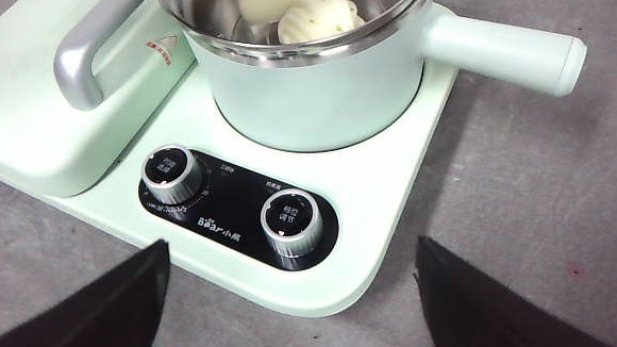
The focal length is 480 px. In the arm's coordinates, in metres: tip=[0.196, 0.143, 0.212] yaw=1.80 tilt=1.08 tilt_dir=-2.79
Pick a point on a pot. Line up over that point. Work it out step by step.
Pot: pixel (314, 98)
Going straight down, the gripper lands: below the image
Gap right in the image ~ -0.005 m
Gap up in the image ~ 0.133 m
Image right, in the arm's axes = (cos(yaw), sin(yaw)) = (cos(1.80), sin(1.80)) = (-0.227, 0.974)
Image up, in the arm's axes = (-sin(yaw), cos(yaw)) = (-0.974, -0.227)
Move = gap right * image right + gap up * image up = -0.005 * (-0.227, 0.974) + 0.133 * (-0.974, -0.227) = (-0.128, -0.035) m
Target = tip + move = (0.196, 0.143) + (-0.128, -0.035) = (0.068, 0.108) m
Distance to move = sqrt((-0.128)**2 + (-0.035)**2) = 0.133 m
Lined up already (within 0.02 m)? 0.133 >= 0.02, so no
